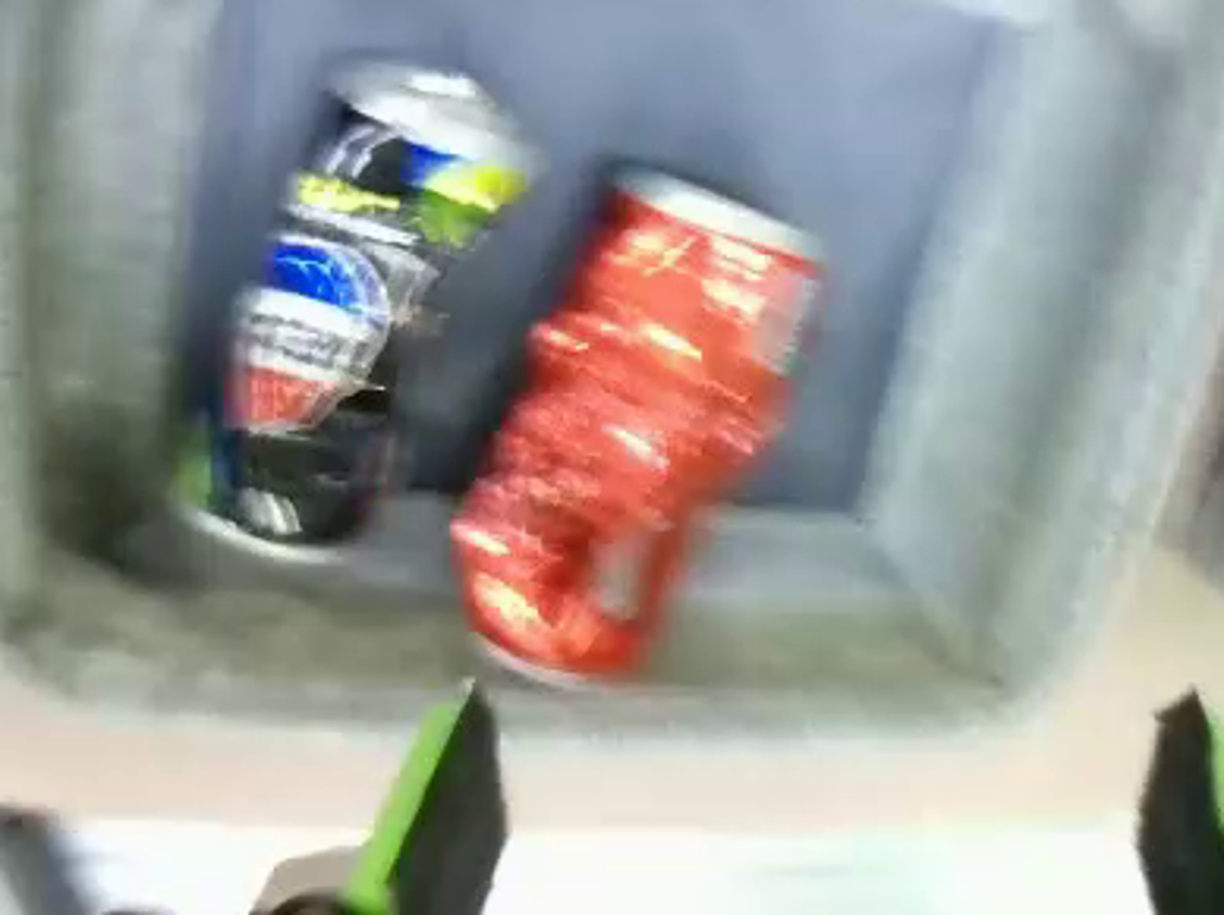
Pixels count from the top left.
Based on the photo, the length of the red can near (x=612, y=435) is estimated at 0.13 m.
Side to side, the width of the red can near (x=612, y=435) is about 0.06 m.
Along the camera's viewing axis, the red can near (x=612, y=435) is 0.27 m out.
As the crow flies, the dark can near (x=347, y=338) to the red can near (x=612, y=435) is 0.07 m.
